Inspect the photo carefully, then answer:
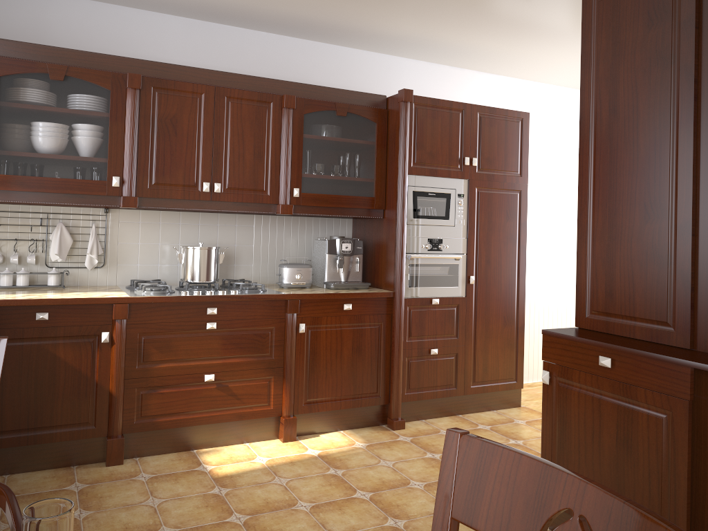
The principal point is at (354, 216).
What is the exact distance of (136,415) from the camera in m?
3.04

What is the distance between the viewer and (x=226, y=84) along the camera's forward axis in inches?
134

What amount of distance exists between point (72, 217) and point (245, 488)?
1780mm

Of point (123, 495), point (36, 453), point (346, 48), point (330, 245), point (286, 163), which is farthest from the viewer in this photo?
point (346, 48)

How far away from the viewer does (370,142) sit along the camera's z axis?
3.79 m

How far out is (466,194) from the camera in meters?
3.98

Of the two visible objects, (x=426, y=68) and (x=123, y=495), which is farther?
(x=426, y=68)

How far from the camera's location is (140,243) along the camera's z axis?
3606mm

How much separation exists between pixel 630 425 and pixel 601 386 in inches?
6.3

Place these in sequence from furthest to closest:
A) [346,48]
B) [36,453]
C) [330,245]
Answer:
1. [346,48]
2. [330,245]
3. [36,453]

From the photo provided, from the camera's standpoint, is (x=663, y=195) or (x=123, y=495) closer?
(x=663, y=195)

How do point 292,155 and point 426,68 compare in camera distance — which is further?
point 426,68

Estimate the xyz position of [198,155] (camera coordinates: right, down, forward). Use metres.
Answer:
(-0.85, -0.33, 3.31)

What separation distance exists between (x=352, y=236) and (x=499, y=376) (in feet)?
4.47

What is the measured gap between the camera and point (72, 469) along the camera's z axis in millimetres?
2894

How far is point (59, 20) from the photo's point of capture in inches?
135

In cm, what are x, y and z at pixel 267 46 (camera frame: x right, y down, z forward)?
(-56, -111, 397)

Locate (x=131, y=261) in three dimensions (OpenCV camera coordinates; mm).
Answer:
(-1303, 264, 3583)

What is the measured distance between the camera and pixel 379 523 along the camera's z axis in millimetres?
2443

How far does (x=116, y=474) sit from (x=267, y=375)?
2.86 ft

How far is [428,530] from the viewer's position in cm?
240

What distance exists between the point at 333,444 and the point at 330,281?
0.95 meters

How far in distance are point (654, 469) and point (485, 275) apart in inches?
82.7
